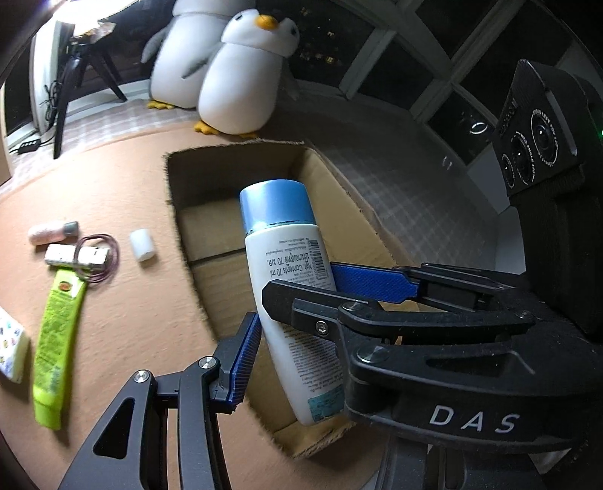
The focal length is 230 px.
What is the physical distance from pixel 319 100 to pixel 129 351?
27.90 inches

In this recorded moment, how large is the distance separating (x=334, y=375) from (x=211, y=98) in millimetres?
341

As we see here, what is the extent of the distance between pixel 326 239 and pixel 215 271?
132 millimetres

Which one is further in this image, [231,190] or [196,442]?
[231,190]

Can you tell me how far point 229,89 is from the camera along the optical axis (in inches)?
9.31

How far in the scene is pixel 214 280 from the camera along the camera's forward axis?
0.641ft

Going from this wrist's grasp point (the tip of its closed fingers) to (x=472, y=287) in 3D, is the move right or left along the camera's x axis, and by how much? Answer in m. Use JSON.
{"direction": "right", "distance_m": 0.080}

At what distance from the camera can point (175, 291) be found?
18.0cm

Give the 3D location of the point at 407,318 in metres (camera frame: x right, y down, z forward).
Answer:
(0.030, 0.017, 0.059)

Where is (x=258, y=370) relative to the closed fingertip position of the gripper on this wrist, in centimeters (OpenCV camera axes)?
(-3.6, 5.8, 4.0)

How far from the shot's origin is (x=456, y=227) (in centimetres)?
50.5

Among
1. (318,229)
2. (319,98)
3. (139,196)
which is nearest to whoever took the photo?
(318,229)

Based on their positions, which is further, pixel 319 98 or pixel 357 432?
pixel 319 98

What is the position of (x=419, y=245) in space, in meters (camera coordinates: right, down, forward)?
(0.204, -0.021, 0.371)

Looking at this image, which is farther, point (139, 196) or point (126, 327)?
point (139, 196)

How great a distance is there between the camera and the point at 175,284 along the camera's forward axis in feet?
0.60

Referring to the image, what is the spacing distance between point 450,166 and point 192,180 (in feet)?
3.56

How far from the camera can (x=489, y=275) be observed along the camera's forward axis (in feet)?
0.32

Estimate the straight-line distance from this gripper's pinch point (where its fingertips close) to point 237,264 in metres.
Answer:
0.11

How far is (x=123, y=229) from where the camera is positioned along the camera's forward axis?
0.597 feet

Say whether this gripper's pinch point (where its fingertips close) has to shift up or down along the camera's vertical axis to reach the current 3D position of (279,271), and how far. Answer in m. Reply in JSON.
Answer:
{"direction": "up", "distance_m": 0.028}

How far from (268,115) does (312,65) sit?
0.45 m

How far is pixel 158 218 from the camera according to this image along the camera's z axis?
0.673 feet

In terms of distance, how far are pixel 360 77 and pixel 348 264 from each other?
2.660 ft

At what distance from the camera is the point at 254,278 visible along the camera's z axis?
0.373 feet

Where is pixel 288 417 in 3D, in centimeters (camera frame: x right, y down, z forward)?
(-1.2, 13.3, 15.9)

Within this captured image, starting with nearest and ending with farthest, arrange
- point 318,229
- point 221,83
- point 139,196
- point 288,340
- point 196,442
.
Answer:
point 196,442 → point 288,340 → point 318,229 → point 139,196 → point 221,83
